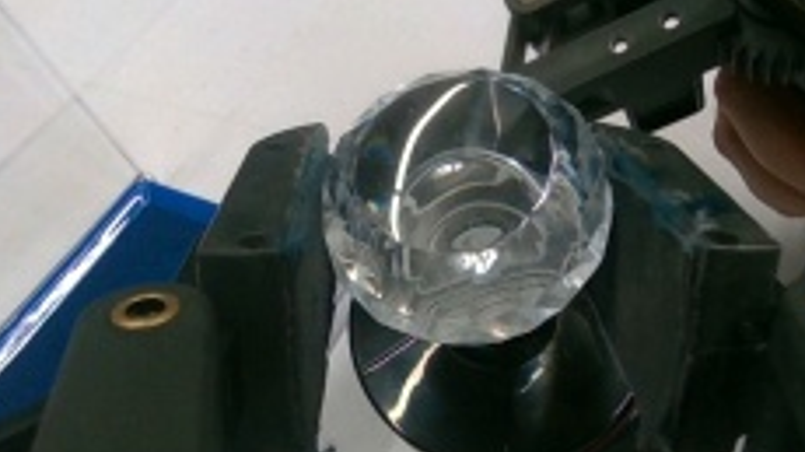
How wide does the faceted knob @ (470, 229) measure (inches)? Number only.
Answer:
1.4
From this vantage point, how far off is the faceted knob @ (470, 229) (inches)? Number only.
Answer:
3.7
